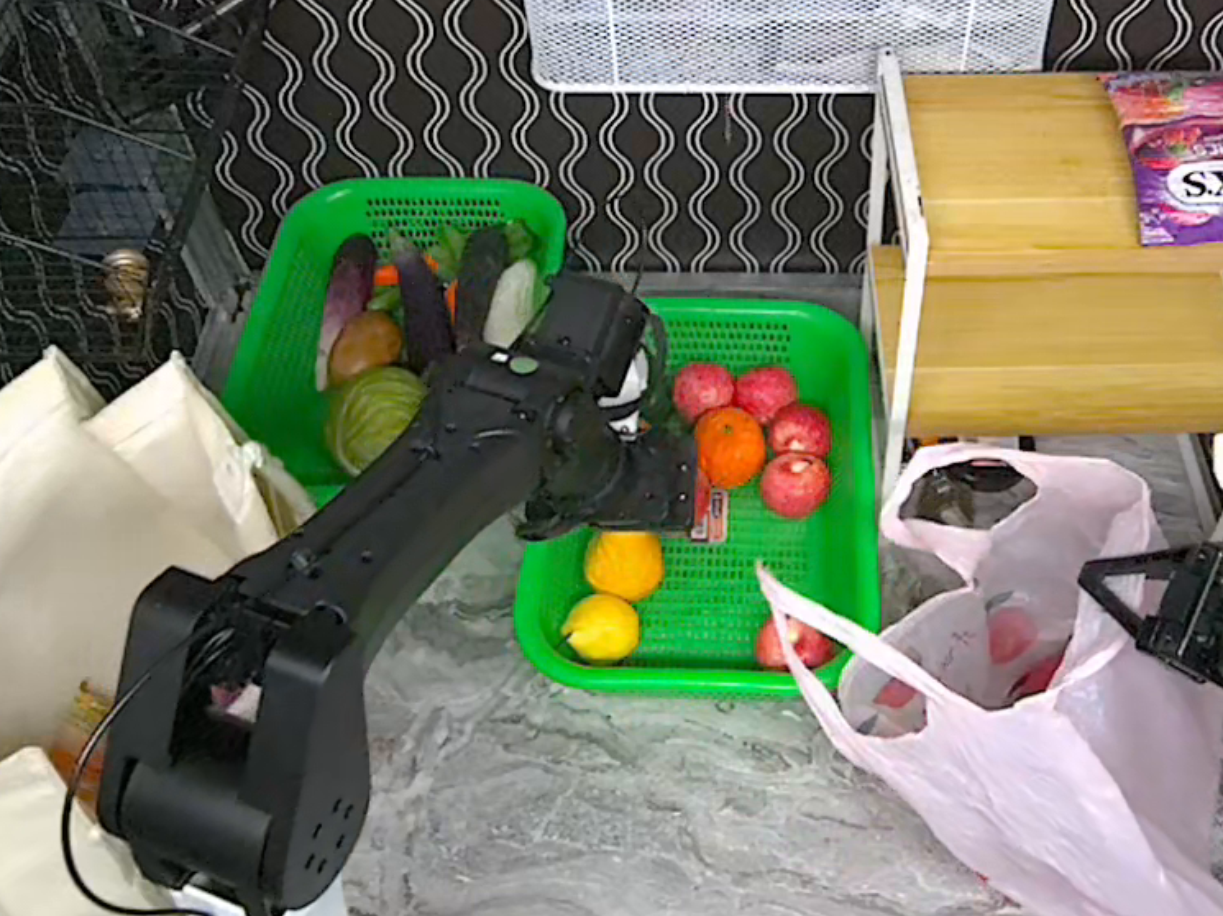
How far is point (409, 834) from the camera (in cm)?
88.4
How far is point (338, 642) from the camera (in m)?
0.483
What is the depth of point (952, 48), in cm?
91.2
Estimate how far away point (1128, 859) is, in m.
0.714
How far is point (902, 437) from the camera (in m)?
0.916
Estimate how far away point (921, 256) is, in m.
0.768
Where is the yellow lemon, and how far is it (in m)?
(601, 626), 0.929 m
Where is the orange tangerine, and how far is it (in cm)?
(732, 440), 103.0 cm
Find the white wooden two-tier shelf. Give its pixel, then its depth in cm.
(1053, 260), 79.0 cm
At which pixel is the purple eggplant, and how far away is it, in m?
(352, 284), 1.173 m
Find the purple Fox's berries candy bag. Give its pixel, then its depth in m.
(1215, 156), 0.798 m
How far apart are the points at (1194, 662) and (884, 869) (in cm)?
34.0
